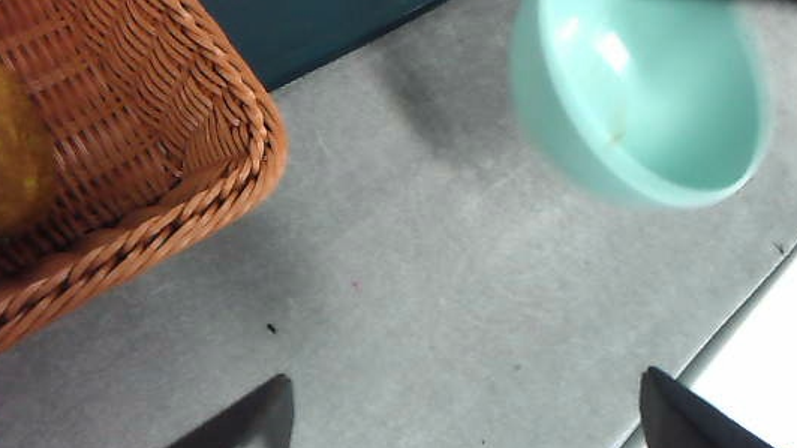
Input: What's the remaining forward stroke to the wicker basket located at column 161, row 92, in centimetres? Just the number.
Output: 18.9
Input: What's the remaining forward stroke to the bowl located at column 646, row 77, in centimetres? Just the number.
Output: 24.8
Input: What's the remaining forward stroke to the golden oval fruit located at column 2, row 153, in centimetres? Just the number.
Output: 12.6
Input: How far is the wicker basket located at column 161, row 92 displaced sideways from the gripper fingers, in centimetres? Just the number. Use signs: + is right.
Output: -13.3
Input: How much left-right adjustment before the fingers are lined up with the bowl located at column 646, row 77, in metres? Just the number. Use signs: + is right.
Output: 0.089
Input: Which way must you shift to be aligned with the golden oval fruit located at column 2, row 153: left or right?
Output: left
